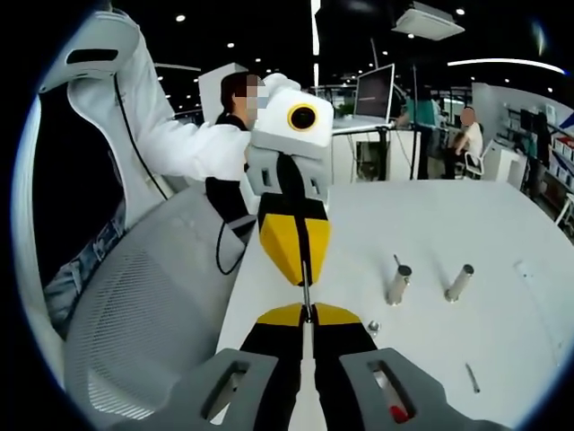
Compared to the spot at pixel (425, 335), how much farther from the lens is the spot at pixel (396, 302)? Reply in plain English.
Estimated 2.0 inches.
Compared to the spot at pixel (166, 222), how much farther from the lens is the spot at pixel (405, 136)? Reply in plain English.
Estimated 54.8 inches.
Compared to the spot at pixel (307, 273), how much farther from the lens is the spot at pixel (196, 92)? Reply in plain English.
Estimated 141.1 inches.
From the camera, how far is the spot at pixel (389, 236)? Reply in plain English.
Estimated at 13.8 inches.
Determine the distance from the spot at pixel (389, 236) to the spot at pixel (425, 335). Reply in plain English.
The distance is about 8.4 inches.
